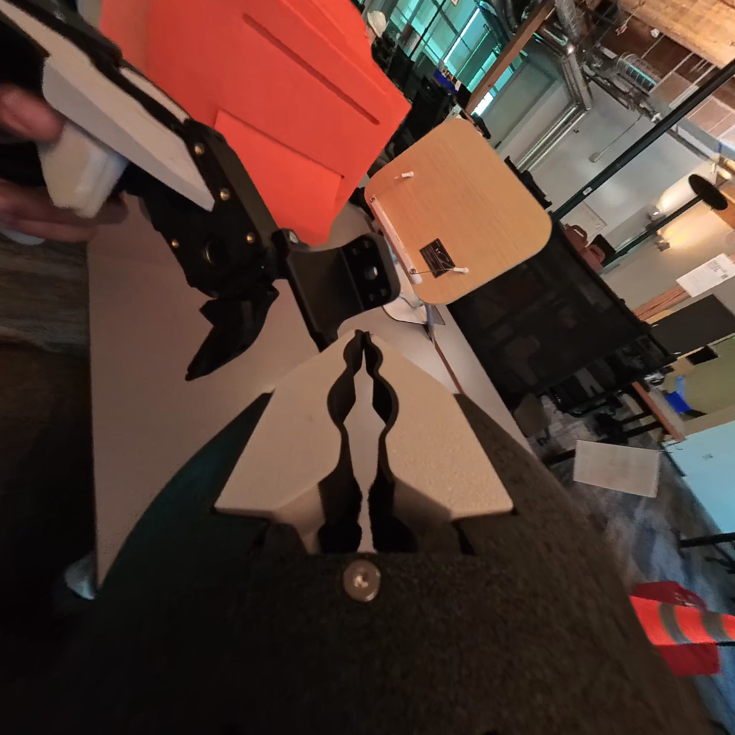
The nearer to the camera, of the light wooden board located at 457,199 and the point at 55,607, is the point at 55,607.
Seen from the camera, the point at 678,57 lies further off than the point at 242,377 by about 3584 mm.
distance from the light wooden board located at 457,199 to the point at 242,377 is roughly 488 mm
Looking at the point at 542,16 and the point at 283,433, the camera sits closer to the point at 283,433.
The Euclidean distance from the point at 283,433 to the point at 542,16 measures 7108 mm.
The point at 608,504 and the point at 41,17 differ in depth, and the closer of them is the point at 41,17.
